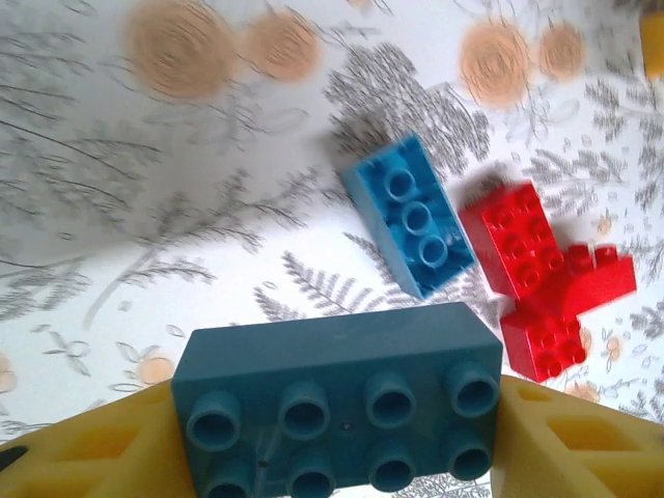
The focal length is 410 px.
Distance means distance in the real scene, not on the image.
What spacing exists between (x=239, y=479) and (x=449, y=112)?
177 millimetres

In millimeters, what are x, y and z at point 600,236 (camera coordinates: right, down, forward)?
(151, -8, 229)

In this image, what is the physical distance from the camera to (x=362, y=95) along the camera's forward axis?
0.593 ft

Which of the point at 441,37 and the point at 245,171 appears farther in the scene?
the point at 441,37

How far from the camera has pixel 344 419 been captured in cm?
7.9

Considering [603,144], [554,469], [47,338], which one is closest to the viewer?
[554,469]

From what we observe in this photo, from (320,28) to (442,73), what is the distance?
61 mm

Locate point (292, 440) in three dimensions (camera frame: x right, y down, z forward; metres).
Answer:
(-0.009, 0.038, 0.079)

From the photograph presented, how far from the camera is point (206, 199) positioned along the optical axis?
0.544ft

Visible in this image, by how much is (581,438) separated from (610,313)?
0.204 m

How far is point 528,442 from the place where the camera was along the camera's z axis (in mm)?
70

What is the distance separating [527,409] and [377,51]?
6.33 inches

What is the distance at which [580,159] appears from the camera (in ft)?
0.721

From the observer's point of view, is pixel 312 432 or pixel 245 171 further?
pixel 245 171

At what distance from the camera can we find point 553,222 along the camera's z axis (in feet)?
0.716

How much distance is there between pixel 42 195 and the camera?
149 millimetres

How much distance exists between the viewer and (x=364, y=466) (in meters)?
0.083
